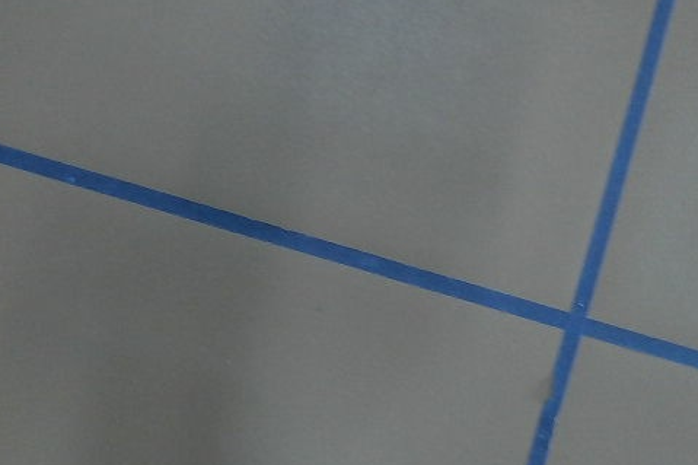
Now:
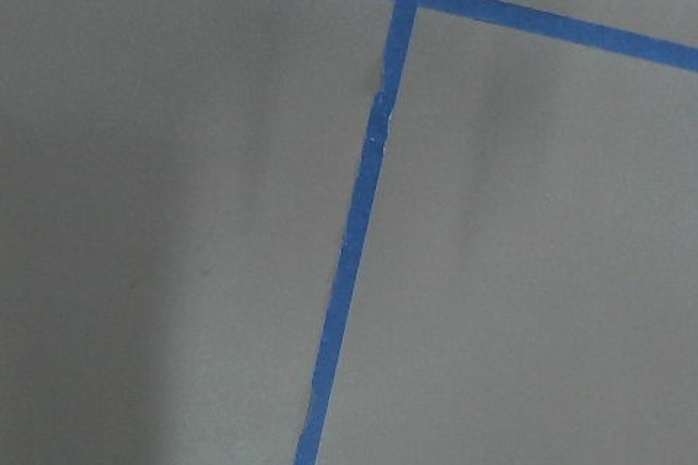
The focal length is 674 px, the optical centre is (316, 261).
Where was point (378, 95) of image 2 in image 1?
[546, 402]
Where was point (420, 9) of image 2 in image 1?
[583, 338]
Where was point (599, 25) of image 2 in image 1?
out of view
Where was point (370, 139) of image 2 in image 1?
[539, 436]
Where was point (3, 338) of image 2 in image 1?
out of view
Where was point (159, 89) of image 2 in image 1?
[374, 386]
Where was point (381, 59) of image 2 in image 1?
[550, 373]
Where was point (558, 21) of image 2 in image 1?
[691, 352]
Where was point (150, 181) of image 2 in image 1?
[359, 459]
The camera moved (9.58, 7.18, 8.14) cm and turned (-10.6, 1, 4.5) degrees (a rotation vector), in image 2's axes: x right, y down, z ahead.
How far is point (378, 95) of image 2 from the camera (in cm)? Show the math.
In image 1: (546, 402)
Lens distortion: small
With the camera's turn undone = (546, 402) rotated by (10.6, -1, -4.5) degrees = (534, 258)
Disparity in y = 258 - 95 = 163 px
Pixels from centre = 258 - 261 = -3 px
Depth = (focal length × move down - pixels from centre × move ahead) / disparity = (674 × 7.18 - (-3) × 8.14) / 163 = (4839.32 - (-24.42)) / 163 = 4863.74 / 163 = 29.8 cm
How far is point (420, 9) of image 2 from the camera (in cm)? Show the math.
In image 1: (583, 338)
Lens distortion: small
With the camera's turn undone = (583, 338) rotated by (10.6, -1, -4.5) degrees = (569, 192)
Disparity in y = 192 - 9 = 183 px
Pixels from centre = 192 - 261 = -69 px
Depth = (focal length × move down - pixels from centre × move ahead) / disparity = (674 × 7.18 - (-69) × 8.14) / 183 = (4839.32 - (-561.66)) / 183 = 5400.98 / 183 = 29.5 cm
